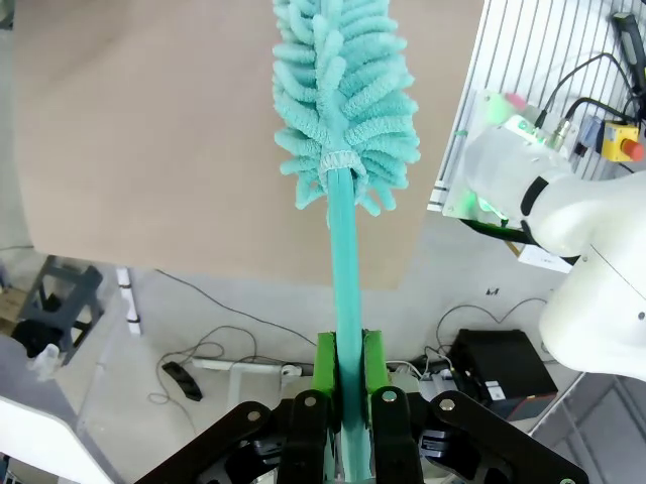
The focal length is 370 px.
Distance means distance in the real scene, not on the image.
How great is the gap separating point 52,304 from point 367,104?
2057 mm

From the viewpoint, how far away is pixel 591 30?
1.501 feet

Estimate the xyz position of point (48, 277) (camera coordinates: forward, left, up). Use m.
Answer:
(1.464, 1.396, -0.146)

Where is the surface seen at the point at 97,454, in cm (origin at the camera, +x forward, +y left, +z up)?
(264.5, 222.1, -199.0)

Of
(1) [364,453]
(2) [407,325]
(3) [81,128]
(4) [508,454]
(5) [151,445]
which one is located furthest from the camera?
(5) [151,445]

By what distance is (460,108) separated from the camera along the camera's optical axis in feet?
1.783

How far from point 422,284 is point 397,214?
4.234ft

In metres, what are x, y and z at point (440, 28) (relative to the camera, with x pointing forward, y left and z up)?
(0.356, -0.131, 0.254)

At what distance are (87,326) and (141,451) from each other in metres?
1.726

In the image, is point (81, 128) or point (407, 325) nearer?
point (81, 128)

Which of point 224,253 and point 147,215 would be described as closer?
point 147,215

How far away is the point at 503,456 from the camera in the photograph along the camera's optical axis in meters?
0.075

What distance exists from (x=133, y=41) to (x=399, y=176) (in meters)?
0.372

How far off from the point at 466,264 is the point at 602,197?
1.381 meters

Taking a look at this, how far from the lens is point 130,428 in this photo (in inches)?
91.45

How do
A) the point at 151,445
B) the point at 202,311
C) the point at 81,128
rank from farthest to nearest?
the point at 151,445 → the point at 202,311 → the point at 81,128

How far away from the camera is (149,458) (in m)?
2.637

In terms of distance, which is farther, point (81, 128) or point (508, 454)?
point (81, 128)

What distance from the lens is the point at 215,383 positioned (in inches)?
78.79

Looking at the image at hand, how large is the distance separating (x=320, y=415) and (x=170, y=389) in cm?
231.8

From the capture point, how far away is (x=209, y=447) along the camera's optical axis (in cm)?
8.6

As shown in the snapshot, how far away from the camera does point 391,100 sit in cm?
13.8

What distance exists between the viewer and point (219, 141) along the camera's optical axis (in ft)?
1.350
